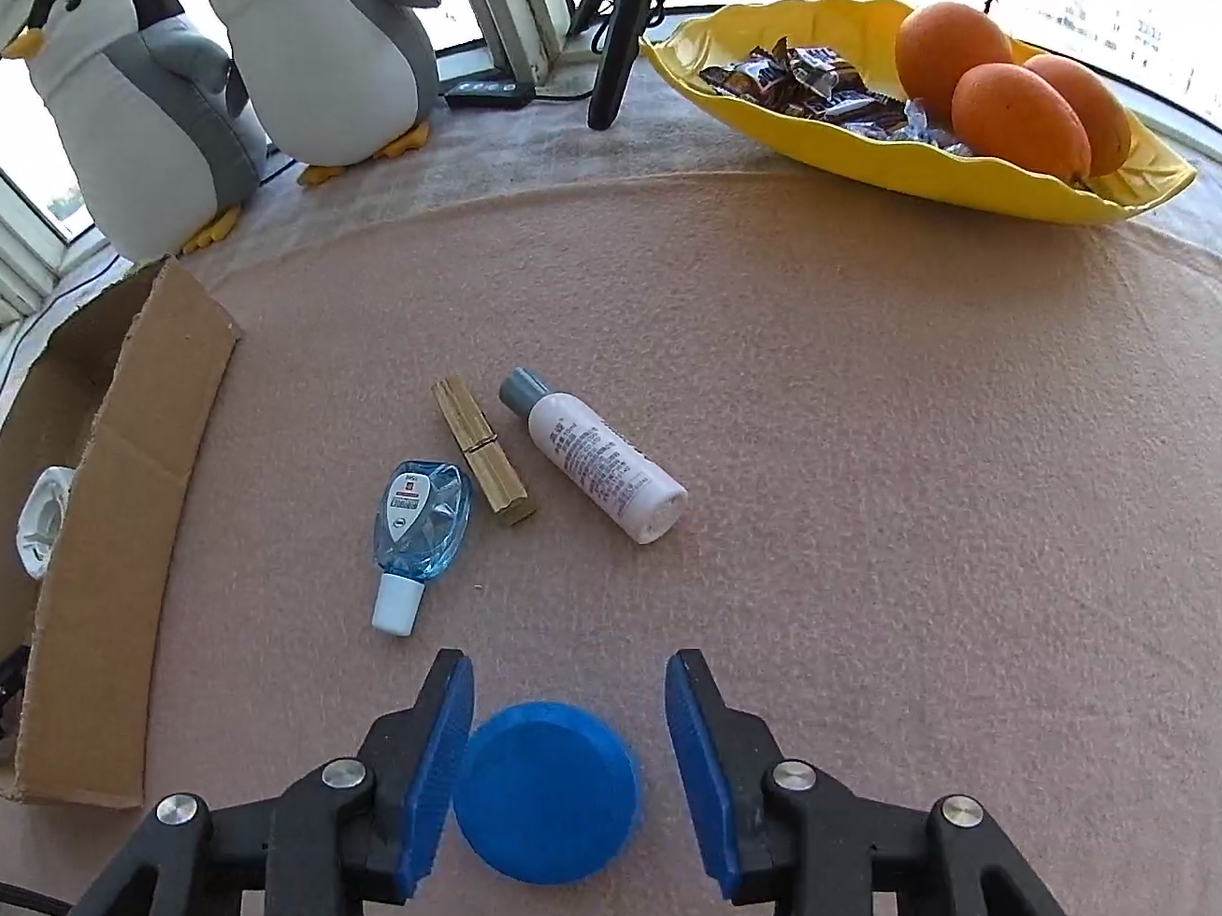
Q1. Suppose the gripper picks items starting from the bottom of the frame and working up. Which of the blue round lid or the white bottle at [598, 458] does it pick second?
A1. The white bottle.

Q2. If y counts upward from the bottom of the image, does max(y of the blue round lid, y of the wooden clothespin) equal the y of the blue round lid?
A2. No.

